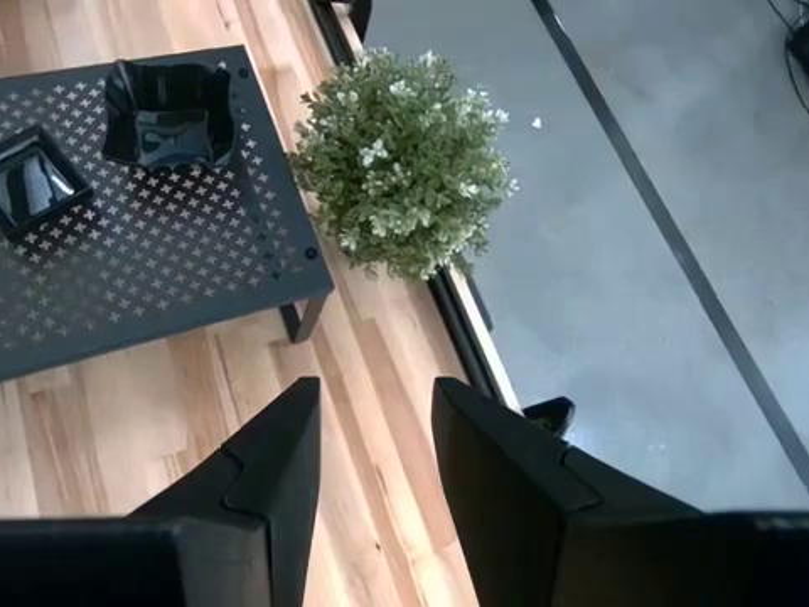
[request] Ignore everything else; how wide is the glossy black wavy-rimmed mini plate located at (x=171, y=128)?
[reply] 3.5 in
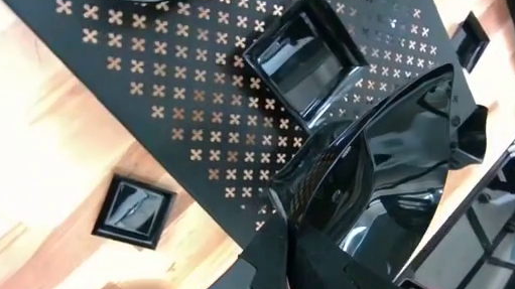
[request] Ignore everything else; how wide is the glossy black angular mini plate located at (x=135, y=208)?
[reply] 2.4 in
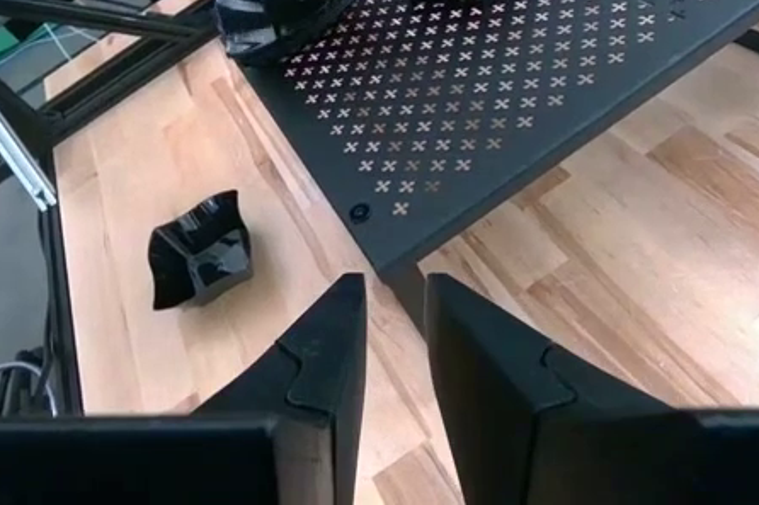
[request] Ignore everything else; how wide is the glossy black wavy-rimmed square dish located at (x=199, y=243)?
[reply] 3.2 in
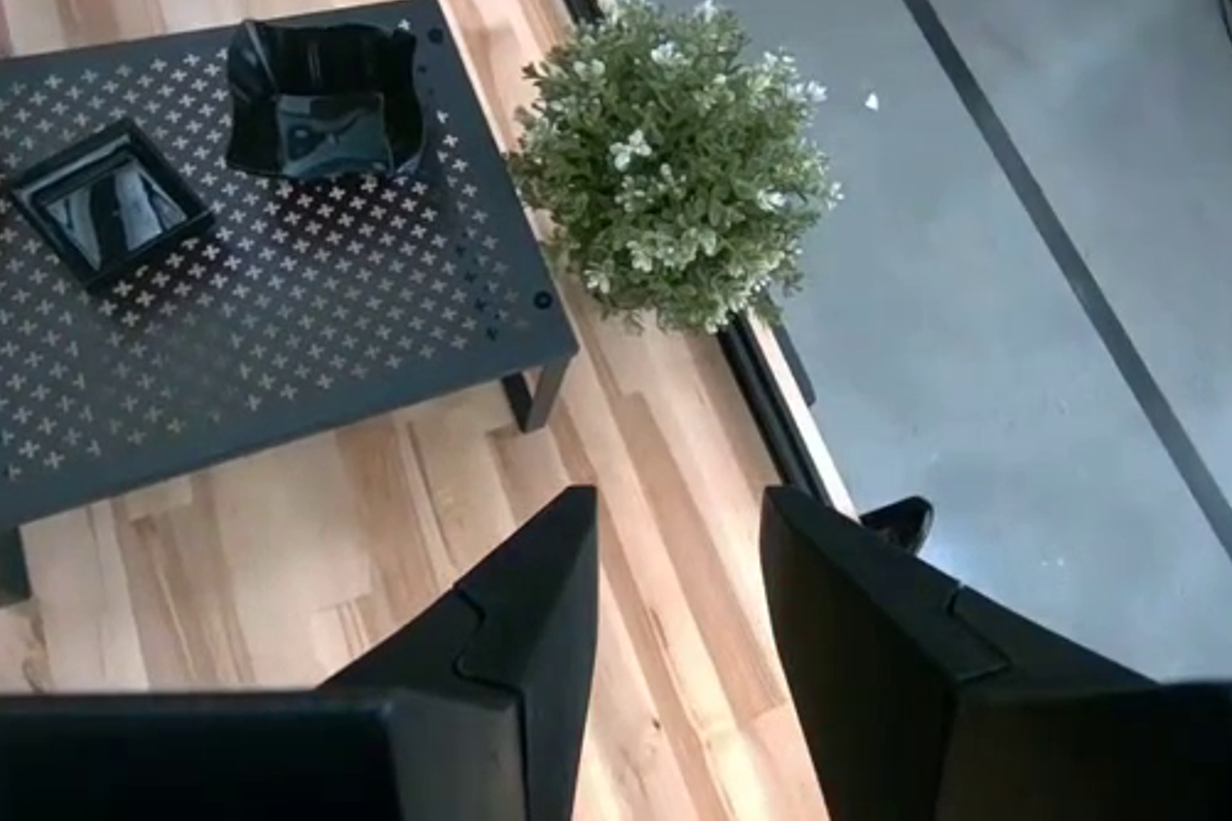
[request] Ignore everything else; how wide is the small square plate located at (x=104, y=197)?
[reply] 2.4 in
